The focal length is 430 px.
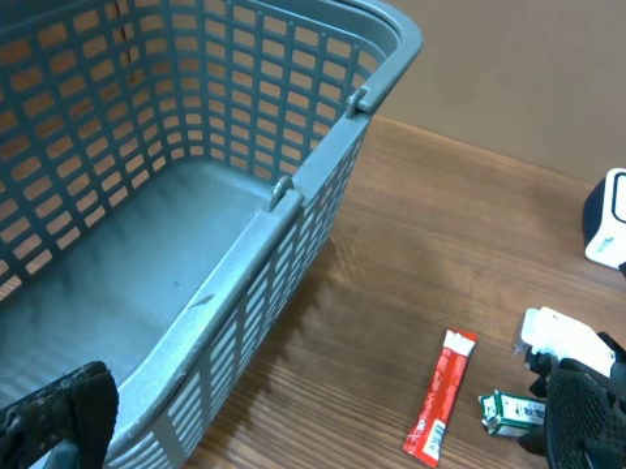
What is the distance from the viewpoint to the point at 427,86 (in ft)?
2.264

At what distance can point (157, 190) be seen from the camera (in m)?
0.541

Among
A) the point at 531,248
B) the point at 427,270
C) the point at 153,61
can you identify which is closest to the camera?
the point at 153,61

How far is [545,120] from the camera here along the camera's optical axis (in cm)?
65.4

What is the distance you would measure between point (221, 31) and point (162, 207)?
216 millimetres

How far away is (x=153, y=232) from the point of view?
1.659 ft

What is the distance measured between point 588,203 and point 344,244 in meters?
0.383

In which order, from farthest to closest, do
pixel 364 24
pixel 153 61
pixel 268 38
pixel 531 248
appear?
pixel 531 248 → pixel 153 61 → pixel 268 38 → pixel 364 24

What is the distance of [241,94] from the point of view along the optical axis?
49.5 centimetres

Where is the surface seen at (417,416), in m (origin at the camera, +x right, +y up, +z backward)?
(0.105, -0.181, -0.414)

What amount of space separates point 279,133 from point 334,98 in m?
0.091

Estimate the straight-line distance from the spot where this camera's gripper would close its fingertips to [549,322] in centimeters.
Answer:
32.0

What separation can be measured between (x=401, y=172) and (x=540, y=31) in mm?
274

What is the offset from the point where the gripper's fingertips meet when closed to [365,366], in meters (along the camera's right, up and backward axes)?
(0.053, -0.107, -0.352)

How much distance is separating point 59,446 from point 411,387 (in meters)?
0.405

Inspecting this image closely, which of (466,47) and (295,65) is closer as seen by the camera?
(295,65)

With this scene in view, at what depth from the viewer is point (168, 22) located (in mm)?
457

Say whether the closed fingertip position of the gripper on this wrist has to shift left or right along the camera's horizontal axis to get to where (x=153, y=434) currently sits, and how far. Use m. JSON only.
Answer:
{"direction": "left", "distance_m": 0.083}

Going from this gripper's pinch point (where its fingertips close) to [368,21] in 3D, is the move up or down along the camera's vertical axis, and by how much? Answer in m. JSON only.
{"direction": "up", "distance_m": 0.225}

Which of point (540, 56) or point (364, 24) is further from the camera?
point (540, 56)

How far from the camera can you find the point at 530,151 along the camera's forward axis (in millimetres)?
701

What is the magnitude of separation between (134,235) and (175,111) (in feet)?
0.518

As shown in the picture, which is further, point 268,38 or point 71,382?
point 268,38

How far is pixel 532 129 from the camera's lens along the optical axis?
2.206 ft

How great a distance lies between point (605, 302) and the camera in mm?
531

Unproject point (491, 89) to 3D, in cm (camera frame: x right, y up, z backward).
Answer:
(28.2, 23.0, -65.3)

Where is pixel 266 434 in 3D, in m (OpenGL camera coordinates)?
(-0.043, -0.187, -0.396)
